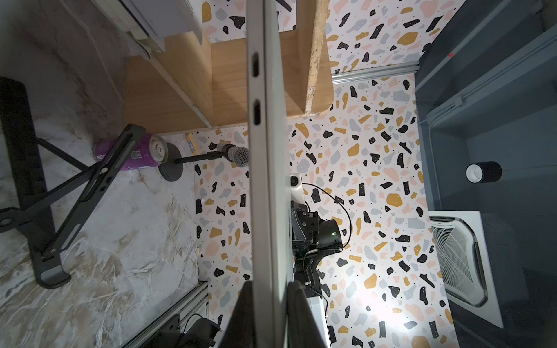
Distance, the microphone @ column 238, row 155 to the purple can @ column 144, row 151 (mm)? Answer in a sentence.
The estimated distance from the purple can @ column 144, row 151 to the microphone @ column 238, row 155 is 198 millimetres.

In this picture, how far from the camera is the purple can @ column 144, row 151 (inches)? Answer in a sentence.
The z-distance from the camera to the purple can @ column 144, row 151 is 14.2 inches.

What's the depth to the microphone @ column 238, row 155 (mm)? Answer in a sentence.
The z-distance from the camera to the microphone @ column 238, row 155 is 494 millimetres.

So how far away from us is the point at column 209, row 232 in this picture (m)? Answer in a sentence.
The point at column 209, row 232 sits 0.801 metres from the camera.

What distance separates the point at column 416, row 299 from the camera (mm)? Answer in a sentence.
The distance from the camera to the point at column 416, row 299 is 723 millimetres.

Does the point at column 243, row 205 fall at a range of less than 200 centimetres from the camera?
Yes.

